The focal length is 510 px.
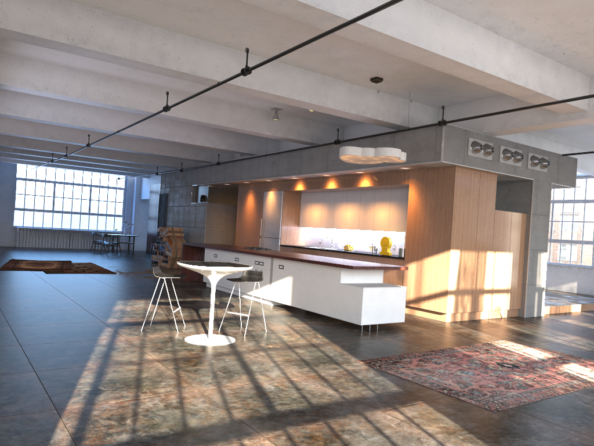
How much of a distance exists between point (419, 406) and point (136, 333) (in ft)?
12.6

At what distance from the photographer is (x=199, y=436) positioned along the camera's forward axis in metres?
3.44

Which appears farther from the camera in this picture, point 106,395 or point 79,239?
point 79,239

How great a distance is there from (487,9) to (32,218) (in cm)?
2246

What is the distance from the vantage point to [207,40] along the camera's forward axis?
7112mm

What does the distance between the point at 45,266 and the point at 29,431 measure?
40.0 ft

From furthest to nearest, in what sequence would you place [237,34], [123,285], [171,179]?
[171,179]
[123,285]
[237,34]

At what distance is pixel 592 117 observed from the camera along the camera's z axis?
24.8ft

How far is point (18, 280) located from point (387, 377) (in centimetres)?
924

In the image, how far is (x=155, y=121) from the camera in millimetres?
12530

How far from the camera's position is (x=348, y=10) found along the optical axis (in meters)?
4.92

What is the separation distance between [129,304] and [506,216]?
277 inches

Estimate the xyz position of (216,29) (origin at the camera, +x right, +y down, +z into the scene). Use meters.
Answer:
(-1.33, -2.66, 6.69)

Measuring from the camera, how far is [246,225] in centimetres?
1489

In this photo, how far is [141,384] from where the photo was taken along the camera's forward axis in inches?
176

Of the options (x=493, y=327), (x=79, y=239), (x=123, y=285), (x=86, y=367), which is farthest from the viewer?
(x=79, y=239)

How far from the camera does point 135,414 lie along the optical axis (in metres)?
3.76

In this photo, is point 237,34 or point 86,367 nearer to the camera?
point 86,367

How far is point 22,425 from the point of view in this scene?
11.3 feet

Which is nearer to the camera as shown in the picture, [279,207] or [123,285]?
[123,285]

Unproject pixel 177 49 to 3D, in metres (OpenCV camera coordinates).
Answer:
(-1.89, -2.47, 6.89)

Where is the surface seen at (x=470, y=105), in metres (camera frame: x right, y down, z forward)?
(2.76, -2.35, 9.36)

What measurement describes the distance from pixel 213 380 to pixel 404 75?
5601mm
